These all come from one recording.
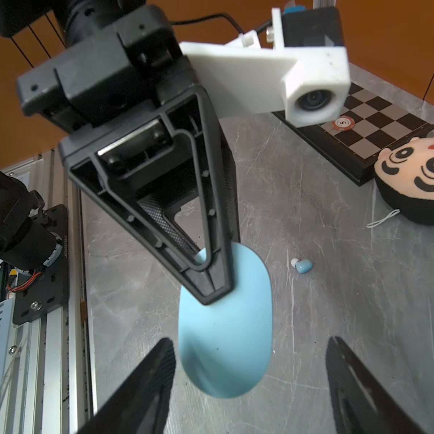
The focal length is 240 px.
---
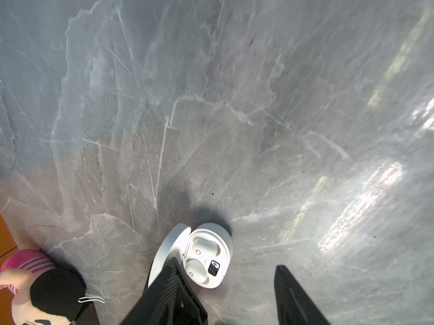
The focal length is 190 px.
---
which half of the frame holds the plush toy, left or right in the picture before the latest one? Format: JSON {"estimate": "right"}
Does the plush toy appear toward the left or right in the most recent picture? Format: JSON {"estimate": "left"}
